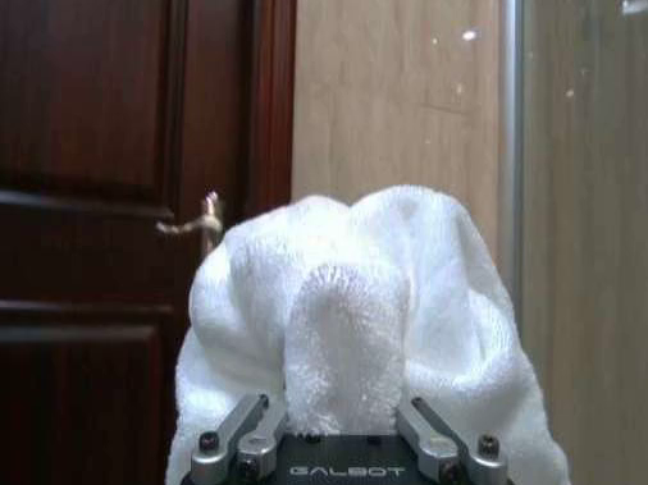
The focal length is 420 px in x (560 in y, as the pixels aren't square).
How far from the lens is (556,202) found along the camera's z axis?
101.6cm

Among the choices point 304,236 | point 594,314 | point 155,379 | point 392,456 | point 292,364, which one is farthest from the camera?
point 594,314

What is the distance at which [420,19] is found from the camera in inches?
35.85

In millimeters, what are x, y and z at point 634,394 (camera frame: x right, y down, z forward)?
(831, 307, 1128)

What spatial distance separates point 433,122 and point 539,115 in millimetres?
279

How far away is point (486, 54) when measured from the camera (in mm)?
975

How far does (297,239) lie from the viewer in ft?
0.69

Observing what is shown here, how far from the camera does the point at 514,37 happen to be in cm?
97.8

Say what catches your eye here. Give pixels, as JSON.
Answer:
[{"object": "towel", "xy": [365, 334]}]

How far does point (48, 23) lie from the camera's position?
718 millimetres

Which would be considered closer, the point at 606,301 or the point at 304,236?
the point at 304,236

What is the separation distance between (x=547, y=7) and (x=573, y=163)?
11.42 inches

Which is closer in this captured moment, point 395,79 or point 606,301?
point 395,79

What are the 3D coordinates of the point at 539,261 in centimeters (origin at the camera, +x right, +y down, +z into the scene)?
(49.4, 3.4, 96.6)

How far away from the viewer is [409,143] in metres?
0.88

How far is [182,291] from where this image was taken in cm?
78.4

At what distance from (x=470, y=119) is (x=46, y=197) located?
33.93 inches

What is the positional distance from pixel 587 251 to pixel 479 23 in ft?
1.68
